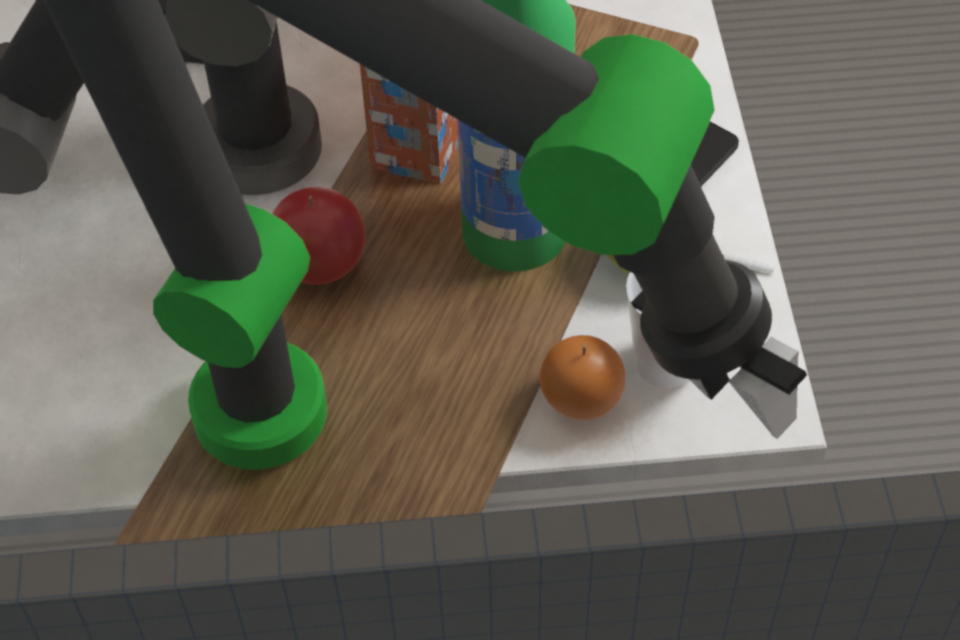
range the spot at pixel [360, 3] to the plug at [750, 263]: 0.60 m
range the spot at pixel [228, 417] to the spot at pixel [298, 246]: 0.16 m
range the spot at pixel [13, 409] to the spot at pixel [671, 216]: 0.64 m
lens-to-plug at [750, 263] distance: 1.35 m
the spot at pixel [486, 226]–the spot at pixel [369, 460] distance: 0.21 m
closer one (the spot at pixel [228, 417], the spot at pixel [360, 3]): The spot at pixel [360, 3]
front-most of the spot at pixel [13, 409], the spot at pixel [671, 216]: The spot at pixel [671, 216]
